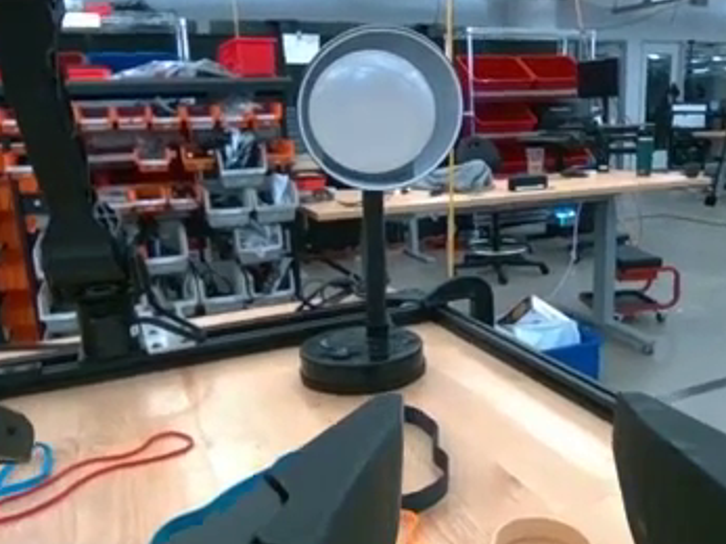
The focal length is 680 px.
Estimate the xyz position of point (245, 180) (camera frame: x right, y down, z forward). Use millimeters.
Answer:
(-365, -288, 2247)

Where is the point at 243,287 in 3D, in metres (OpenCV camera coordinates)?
(-0.402, 0.057, 2.410)

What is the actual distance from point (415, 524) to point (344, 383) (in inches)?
8.92

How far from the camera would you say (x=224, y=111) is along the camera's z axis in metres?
2.210

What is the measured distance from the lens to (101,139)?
223.9 centimetres

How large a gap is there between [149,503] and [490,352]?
36.9cm

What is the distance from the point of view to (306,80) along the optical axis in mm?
509

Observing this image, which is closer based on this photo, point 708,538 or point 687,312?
point 708,538

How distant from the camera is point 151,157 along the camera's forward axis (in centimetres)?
227.4

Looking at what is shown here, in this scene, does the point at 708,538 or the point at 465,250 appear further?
the point at 465,250

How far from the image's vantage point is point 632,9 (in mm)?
5187

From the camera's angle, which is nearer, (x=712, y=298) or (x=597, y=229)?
(x=597, y=229)

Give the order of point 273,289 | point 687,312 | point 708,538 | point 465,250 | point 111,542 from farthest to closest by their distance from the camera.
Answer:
point 465,250 → point 687,312 → point 273,289 → point 111,542 → point 708,538

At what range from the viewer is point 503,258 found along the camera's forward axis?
3.451 m

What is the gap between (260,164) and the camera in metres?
2.250

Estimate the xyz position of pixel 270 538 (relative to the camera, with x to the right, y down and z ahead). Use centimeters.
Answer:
(-0.8, 2.4, 6.2)

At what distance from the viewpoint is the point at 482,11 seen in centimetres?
528.8

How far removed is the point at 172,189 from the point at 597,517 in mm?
2107

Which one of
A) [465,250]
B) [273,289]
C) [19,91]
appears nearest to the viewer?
[19,91]

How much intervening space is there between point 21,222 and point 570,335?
6.289 feet

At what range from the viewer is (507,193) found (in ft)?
8.327

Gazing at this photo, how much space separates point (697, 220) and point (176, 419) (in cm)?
531.5

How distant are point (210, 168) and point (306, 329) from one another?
160.6 cm
